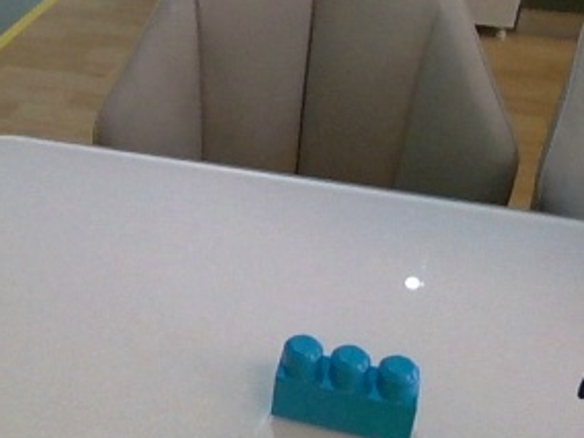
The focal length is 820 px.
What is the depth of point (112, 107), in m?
0.960
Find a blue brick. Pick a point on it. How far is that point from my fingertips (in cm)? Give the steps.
Where the fingertips would meet: at (260, 352), depth ~ 10.2 cm
Blue brick: at (340, 393), depth ~ 54.5 cm
Ahead = object depth - fingertip depth = 54.5 - 10.2 = 44.3 cm
Right of the fingertips ~ 9.2 cm
Down from the fingertips ~ 12.1 cm
Total distance = sqrt(ahead**2 + right**2 + down**2) = sqrt(44.3**2 + 9.2**2 + 12.1**2) = 46.8 cm
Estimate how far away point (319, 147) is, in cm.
95.0
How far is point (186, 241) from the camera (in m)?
0.775
